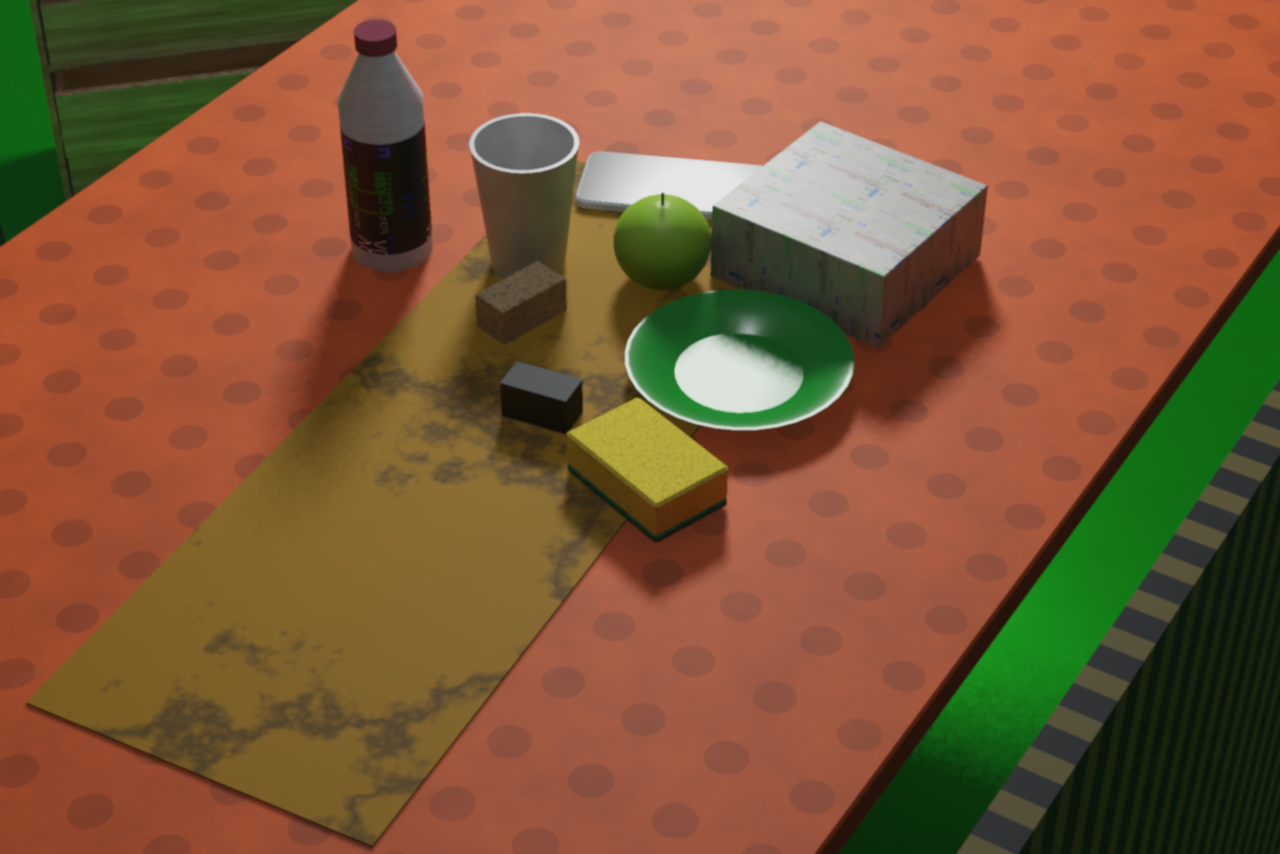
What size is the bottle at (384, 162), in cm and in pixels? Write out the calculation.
Actual size ~ 19.2 cm
Edge pixels: (374, 19), (392, 270)
Size in the image = sqrt((392 - 374)**2 + (270 - 19)**2) = 252 px
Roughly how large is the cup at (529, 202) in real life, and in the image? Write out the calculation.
Actual size ~ 10.8 cm
Edge pixels: (521, 114), (535, 261)
Size in the image = sqrt((535 - 521)**2 + (261 - 114)**2) = 148 px
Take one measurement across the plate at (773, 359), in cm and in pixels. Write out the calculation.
Actual size ~ 15.9 cm
Edge pixels: (625, 359), (853, 359)
Size in the image = 853 - 625 = 228 px
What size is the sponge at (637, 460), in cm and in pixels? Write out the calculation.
Actual size ~ 10.1 cm
Edge pixels: (590, 421), (705, 516)
Size in the image = sqrt((705 - 590)**2 + (516 - 421)**2) = 149 px
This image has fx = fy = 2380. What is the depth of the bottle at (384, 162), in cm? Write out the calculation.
Depth = focal length * actual size / size in the image = 2380 * 19.2 / 252 = 181.3 cm
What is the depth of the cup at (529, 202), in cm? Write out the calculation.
Depth = focal length * actual size / size in the image = 2380 * 10.8 / 148 = 173.7 cm
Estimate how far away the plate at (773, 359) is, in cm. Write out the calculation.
Depth = focal length * actual size / size in the image = 2380 * 15.9 / 228 = 166.0 cm
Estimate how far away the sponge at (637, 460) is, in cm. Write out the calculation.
Depth = focal length * actual size / size in the image = 2380 * 10.1 / 149 = 161.3 cm
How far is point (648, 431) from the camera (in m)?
1.57
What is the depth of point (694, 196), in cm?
182.8
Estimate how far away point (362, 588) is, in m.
1.50
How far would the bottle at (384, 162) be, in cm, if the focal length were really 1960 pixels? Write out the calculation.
Depth = focal length * actual size / size in the image = 1960 * 19.2 / 252 = 149.3 cm
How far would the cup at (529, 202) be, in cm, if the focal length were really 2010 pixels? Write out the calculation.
Depth = focal length * actual size / size in the image = 2010 * 10.8 / 148 = 146.7 cm
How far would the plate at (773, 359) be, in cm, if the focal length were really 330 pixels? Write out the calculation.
Depth = focal length * actual size / size in the image = 330 * 15.9 / 228 = 23.0 cm
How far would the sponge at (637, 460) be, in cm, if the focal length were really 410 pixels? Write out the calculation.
Depth = focal length * actual size / size in the image = 410 * 10.1 / 149 = 27.8 cm
